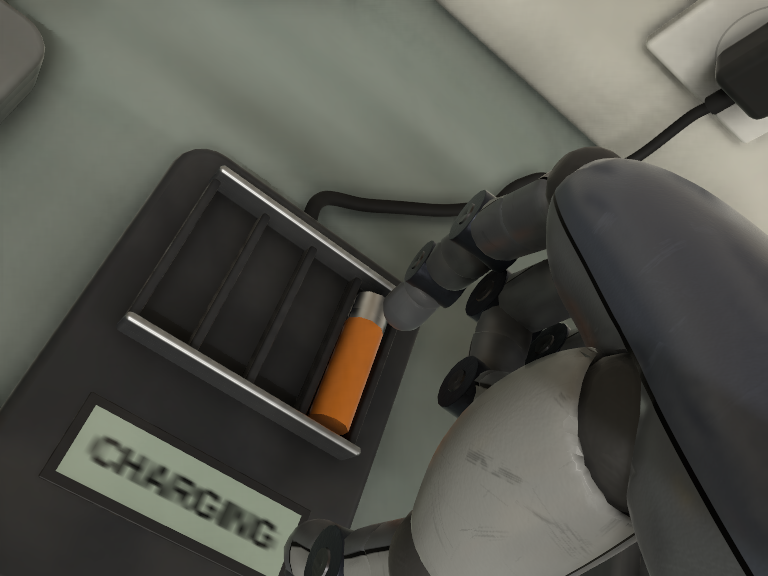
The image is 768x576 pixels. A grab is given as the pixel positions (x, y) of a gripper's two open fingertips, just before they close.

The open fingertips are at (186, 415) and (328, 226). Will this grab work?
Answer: Yes

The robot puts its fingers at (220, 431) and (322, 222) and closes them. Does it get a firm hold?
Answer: Yes

